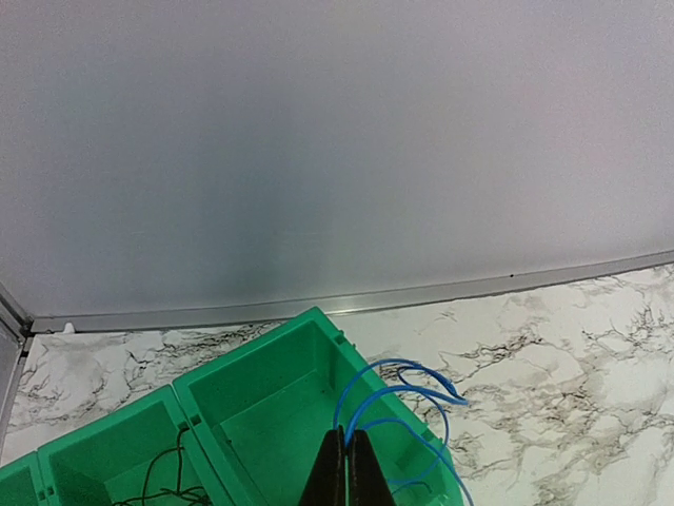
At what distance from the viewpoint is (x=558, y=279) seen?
1.299ft

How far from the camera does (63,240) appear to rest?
273mm

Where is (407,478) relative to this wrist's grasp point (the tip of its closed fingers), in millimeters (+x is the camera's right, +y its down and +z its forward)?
(48, 114, 142)

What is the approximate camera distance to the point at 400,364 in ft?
1.04

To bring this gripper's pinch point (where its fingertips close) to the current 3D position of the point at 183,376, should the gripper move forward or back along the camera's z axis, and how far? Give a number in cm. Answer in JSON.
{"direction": "forward", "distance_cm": 12.1}

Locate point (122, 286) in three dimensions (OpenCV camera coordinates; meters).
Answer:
(-0.235, 0.027, 0.328)

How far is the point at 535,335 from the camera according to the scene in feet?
1.10

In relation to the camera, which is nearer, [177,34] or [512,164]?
[177,34]

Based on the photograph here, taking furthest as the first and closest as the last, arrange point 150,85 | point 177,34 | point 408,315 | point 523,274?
point 523,274 > point 408,315 > point 150,85 > point 177,34

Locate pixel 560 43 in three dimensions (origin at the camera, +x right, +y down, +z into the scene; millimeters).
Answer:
(172, -171, 209)

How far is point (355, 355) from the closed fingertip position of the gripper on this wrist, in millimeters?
141

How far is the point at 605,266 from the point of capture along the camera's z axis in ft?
1.36

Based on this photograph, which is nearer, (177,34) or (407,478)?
(177,34)

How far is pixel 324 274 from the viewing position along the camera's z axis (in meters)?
0.36

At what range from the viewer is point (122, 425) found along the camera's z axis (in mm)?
190

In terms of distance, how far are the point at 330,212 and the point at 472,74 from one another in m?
0.16

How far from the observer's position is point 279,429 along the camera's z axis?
26.5 cm

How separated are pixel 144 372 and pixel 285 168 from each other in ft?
0.77

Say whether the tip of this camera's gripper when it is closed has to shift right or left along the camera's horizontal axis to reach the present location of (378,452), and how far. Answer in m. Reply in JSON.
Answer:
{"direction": "right", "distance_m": 0.027}

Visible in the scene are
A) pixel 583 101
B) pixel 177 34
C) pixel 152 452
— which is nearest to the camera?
pixel 177 34

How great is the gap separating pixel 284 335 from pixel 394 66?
20.3cm

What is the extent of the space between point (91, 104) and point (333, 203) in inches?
8.33

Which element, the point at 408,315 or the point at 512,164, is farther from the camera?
the point at 408,315

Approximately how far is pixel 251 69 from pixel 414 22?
11.3 centimetres

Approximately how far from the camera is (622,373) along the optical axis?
0.29 metres

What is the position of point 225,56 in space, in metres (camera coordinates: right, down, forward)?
(-0.076, -0.132, 0.196)

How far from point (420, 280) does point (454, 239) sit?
64 mm
